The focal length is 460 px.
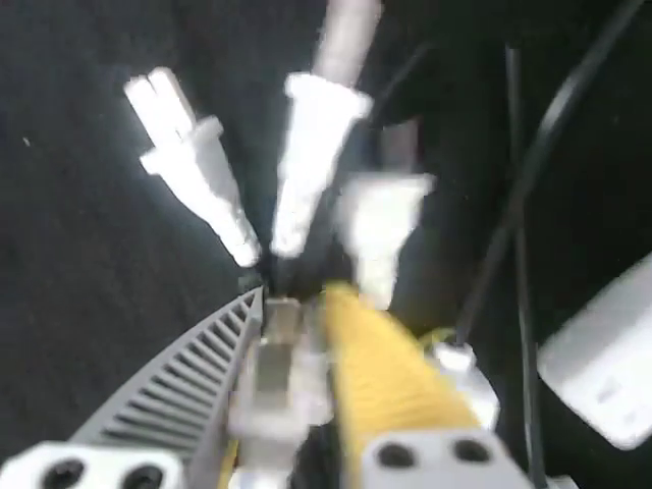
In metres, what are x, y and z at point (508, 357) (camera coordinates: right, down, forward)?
(0.054, 0.033, 0.131)

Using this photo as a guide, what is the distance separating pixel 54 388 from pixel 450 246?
12.6 cm

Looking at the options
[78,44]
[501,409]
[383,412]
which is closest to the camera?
[383,412]

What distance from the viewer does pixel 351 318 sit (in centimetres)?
11.2

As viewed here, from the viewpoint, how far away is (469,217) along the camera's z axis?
120mm

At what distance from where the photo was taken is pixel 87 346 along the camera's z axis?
139 millimetres

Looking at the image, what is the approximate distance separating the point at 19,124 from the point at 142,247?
0.044 meters

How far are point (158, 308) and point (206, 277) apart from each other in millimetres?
18

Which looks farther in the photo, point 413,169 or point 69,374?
point 69,374

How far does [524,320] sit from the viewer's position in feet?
0.404

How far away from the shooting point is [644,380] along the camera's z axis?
0.377ft

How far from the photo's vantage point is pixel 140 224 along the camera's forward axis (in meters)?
0.128

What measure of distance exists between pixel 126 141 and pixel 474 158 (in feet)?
0.292

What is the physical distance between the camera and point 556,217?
0.386ft

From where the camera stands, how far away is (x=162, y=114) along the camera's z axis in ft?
0.359

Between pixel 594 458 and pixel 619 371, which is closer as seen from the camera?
pixel 619 371

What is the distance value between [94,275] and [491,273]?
0.356 ft

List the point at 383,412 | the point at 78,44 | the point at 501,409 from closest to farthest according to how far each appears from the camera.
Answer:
the point at 383,412 → the point at 78,44 → the point at 501,409

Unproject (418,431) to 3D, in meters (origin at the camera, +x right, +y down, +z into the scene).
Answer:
(0.017, 0.032, 0.077)

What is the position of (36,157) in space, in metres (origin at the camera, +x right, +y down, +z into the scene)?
(-0.074, -0.022, 0.125)

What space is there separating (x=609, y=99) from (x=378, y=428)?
90 mm

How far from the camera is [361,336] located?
10.8 cm
